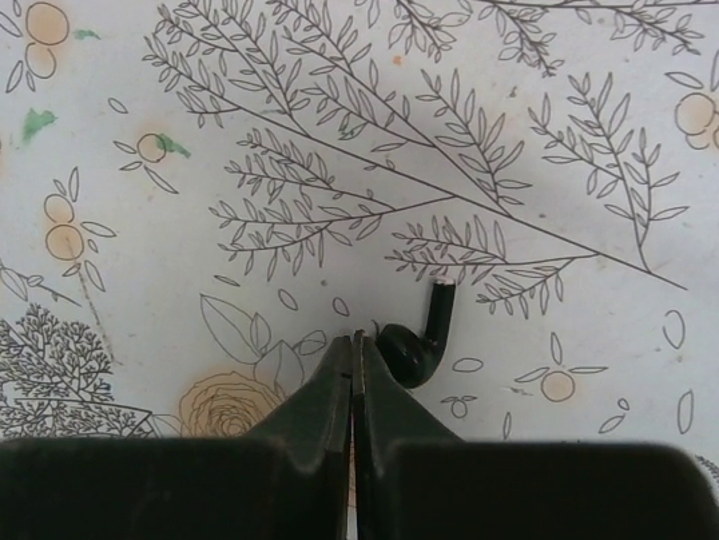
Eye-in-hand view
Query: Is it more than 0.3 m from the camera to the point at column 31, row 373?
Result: no
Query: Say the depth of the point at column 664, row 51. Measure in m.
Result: 0.124 m.
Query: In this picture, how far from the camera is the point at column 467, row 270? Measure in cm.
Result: The point at column 467, row 270 sits about 14.2 cm away.
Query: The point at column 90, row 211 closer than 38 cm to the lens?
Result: yes
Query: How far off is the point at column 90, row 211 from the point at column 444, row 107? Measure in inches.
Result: Straight line: 4.2 in.
